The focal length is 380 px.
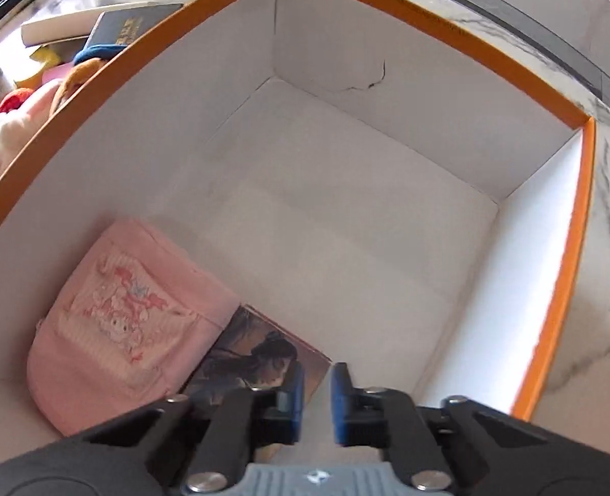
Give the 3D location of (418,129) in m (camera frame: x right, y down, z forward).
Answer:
(0.084, -0.092, 0.270)

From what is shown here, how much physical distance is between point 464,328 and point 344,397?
0.15 meters

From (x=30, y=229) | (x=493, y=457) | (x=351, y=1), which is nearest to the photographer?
(x=493, y=457)

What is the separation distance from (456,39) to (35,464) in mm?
275

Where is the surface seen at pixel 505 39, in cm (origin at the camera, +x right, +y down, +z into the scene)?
(22.8, -25.7, 35.9)

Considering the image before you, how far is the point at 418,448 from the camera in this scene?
2.48 inches

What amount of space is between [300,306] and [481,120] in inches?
7.02

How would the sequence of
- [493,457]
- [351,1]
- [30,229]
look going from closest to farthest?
[493,457] → [30,229] → [351,1]

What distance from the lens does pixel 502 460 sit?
0.180 feet

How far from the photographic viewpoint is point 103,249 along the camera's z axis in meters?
0.19

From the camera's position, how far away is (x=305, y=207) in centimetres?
25.5

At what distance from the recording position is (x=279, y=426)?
0.09m

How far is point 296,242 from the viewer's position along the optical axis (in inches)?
9.67

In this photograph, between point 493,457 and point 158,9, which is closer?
point 493,457

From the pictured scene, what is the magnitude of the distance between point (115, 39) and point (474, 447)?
0.33 meters

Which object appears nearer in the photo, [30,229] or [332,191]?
[30,229]

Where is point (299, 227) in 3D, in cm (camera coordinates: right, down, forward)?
(-0.4, -1.4, 25.0)

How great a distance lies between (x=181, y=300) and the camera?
18.6cm

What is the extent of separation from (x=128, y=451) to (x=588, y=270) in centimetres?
34.4

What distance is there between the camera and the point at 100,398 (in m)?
0.16

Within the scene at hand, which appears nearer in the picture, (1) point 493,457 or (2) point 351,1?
(1) point 493,457

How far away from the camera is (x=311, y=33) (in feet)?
0.81

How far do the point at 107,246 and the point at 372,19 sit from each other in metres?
0.22
